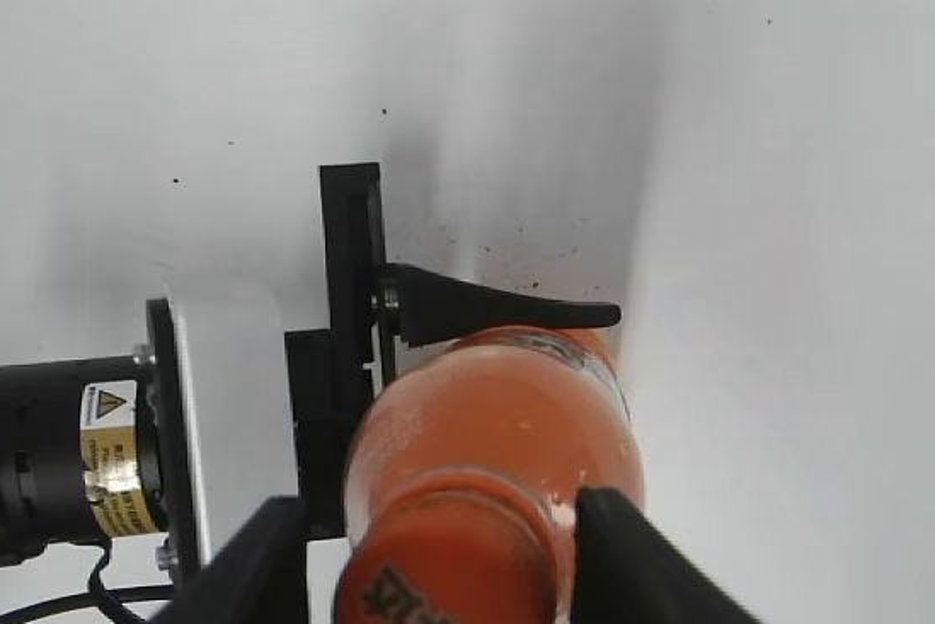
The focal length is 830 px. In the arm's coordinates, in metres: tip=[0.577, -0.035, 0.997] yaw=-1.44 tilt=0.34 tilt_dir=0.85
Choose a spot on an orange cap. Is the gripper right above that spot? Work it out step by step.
Orange cap: at (443, 606)
Spot straight below the gripper: (442, 552)
Error right in the picture ≈ 0.005 m
Error up in the picture ≈ 0.002 m
Picture right, in the arm's axes = (cos(yaw), sin(yaw)) = (cos(-1.44), sin(-1.44)) = (0.130, -0.991)
Picture up, in the arm's axes = (-sin(yaw), cos(yaw)) = (0.991, 0.130)
Move = error right * picture right + error up * picture up = 0.005 * (0.130, -0.991) + 0.002 * (0.991, 0.130) = (0.003, -0.005) m
Goal = tip + move = (0.577, -0.035) + (0.003, -0.005) = (0.580, -0.040) m
Distance to move = sqrt(0.003^2 + (-0.005)^2) = 0.006 m
Lined up (within 0.02 m)? 0.006 < 0.02, so yes
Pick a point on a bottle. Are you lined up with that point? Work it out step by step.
Bottle: at (477, 447)
Spot straight below the gripper: (442, 552)
Error right in the picture ≈ 0.004 m
Error up in the picture ≈ 0.013 m
Picture right, in the arm's axes = (cos(yaw), sin(yaw)) = (cos(-1.44), sin(-1.44)) = (0.130, -0.991)
Picture up, in the arm's axes = (-sin(yaw), cos(yaw)) = (0.991, 0.130)
Move = error right * picture right + error up * picture up = 0.004 * (0.130, -0.991) + 0.013 * (0.991, 0.130) = (0.013, -0.002) m
Goal = tip + move = (0.577, -0.035) + (0.013, -0.002) = (0.590, -0.037) m
Distance to move = sqrt(0.013^2 + (-0.002)^2) = 0.013 m
Lined up (within 0.02 m)? 0.013 < 0.02, so yes
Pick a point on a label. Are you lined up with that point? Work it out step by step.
Label: at (108, 410)
Spot straight below the gripper: (442, 552)
Error right in the picture ≈ -0.109 m
Error up in the picture ≈ -0.002 m
Picture right, in the arm's axes = (cos(yaw), sin(yaw)) = (cos(-1.44), sin(-1.44)) = (0.130, -0.991)
Picture up, in the arm's axes = (-sin(yaw), cos(yaw)) = (0.991, 0.130)
Move = error right * picture right + error up * picture up = -0.109 * (0.130, -0.991) + (-0.002) * (0.991, 0.130) = (-0.016, 0.108) m
Goal = tip + move = (0.577, -0.035) + (-0.016, 0.108) = (0.561, 0.073) m
Distance to move = sqrt((-0.016)^2 + 0.108^2) = 0.109 m
Lined up (within 0.02 m)? 0.109 >= 0.02, so no
